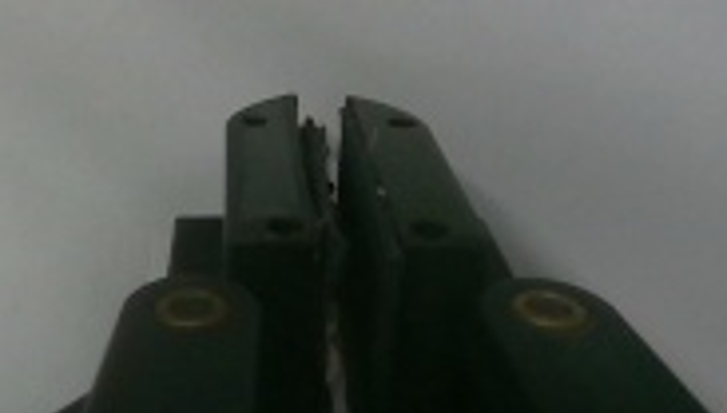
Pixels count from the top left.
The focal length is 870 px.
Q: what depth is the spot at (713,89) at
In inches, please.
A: The camera is 5.2 inches from the spot at (713,89).
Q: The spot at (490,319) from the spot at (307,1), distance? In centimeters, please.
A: Best guess: 7.2 centimeters.
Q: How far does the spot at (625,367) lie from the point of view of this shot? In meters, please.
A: Estimated at 0.068 meters.
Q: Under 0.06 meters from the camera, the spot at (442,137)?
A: no
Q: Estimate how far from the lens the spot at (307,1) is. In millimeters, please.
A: Approximately 130 millimeters.
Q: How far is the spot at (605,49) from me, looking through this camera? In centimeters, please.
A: 13.3 centimeters or so.
